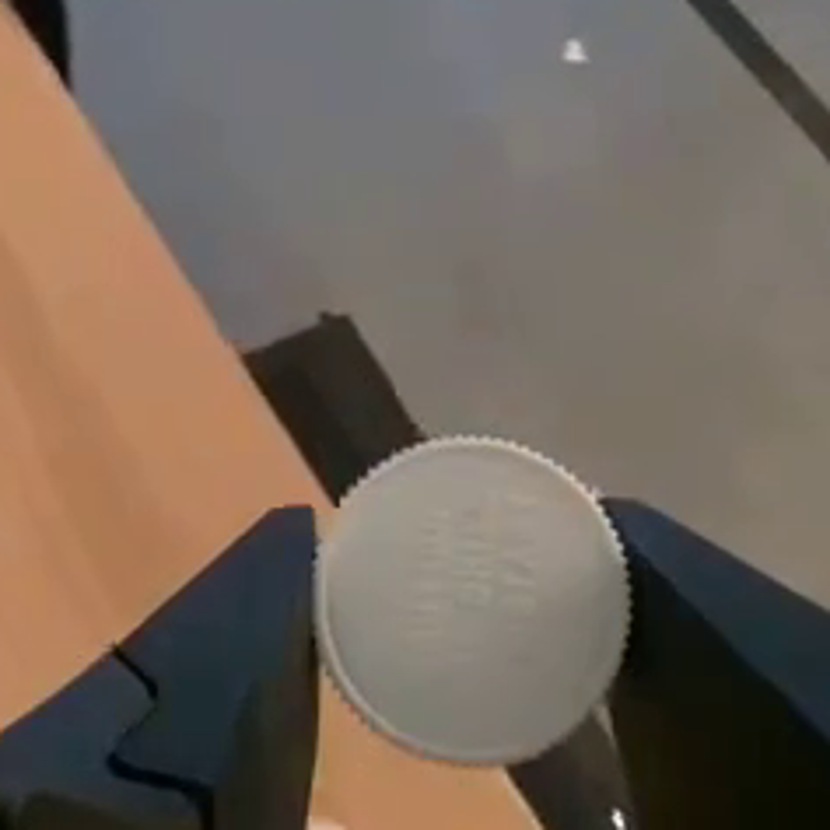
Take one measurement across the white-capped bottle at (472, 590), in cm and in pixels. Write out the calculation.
Actual size ≈ 2.6 cm
Endpoints: (472, 436), (472, 765)
Size in pixels = 765 - 436 = 329 px
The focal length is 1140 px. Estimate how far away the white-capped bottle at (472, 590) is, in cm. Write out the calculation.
Distance from the camera = focal length · actual size / size in pixels = 1140 · 2.6 / 329 = 9.0 cm
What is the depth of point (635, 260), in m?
1.60
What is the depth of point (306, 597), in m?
0.09
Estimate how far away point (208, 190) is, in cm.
151.7
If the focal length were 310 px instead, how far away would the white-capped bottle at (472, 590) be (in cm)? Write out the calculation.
Distance from the camera = focal length · actual size / size in pixels = 310 · 2.6 / 329 = 2.4 cm
